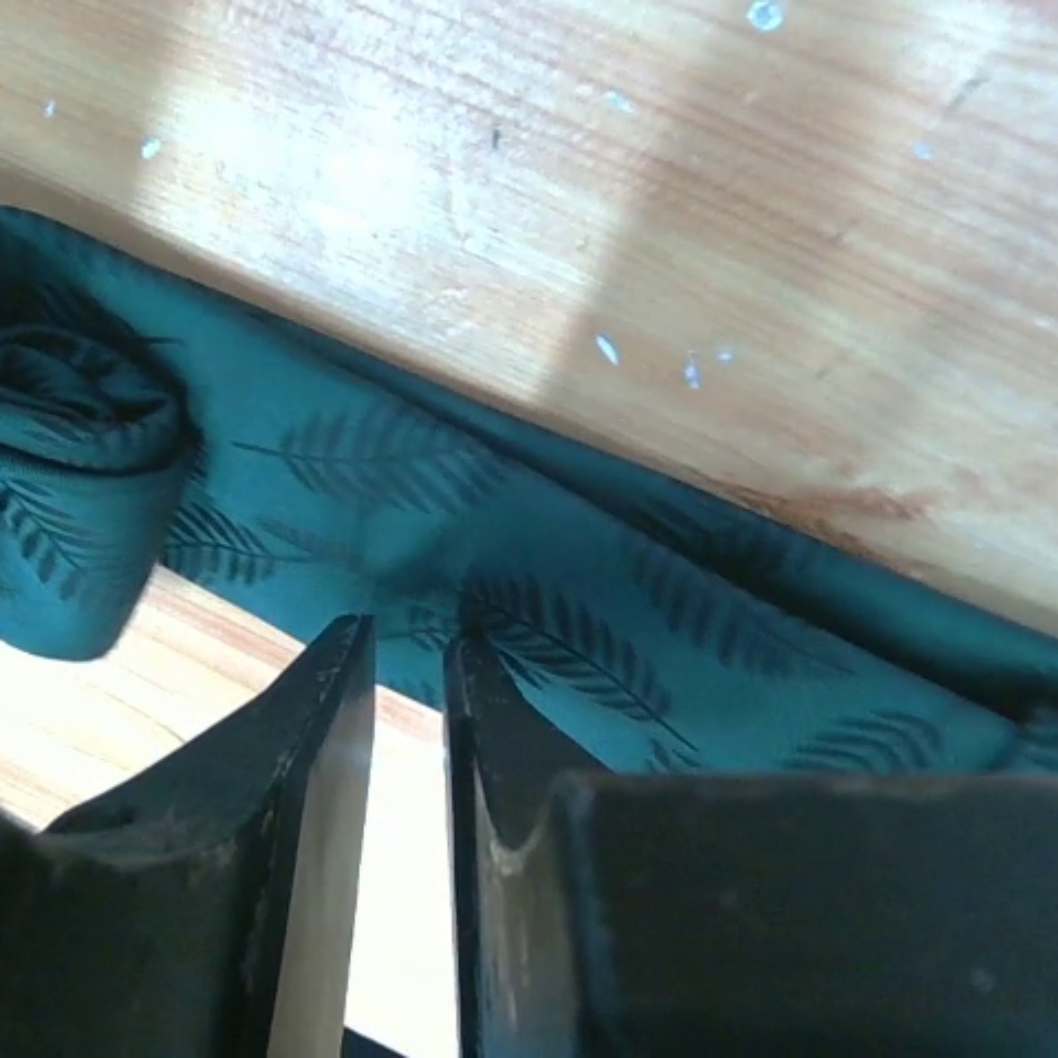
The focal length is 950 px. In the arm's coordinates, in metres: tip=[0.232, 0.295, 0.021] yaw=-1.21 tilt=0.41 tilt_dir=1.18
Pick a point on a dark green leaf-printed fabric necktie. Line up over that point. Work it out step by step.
Dark green leaf-printed fabric necktie: pixel (181, 435)
Going straight down, the gripper lands at: (404, 637)
Gap right in the image ≈ -0.034 m
Gap up in the image ≈ 0.031 m
Image right, in the arm's axes = (cos(yaw), sin(yaw)) = (cos(-1.21), sin(-1.21)) = (0.353, -0.936)
Image up, in the arm's axes = (-sin(yaw), cos(yaw)) = (0.936, 0.353)
Move = gap right · image right + gap up · image up = -0.034 · (0.353, -0.936) + 0.031 · (0.936, 0.353) = (0.017, 0.043) m
New position = tip + move = (0.232, 0.295) + (0.017, 0.043) = (0.249, 0.338) m
Length of the move = √(0.017² + 0.043²) = 0.046 m
Lined up before the move (within 0.02 m)? 0.046 ≥ 0.02, so no
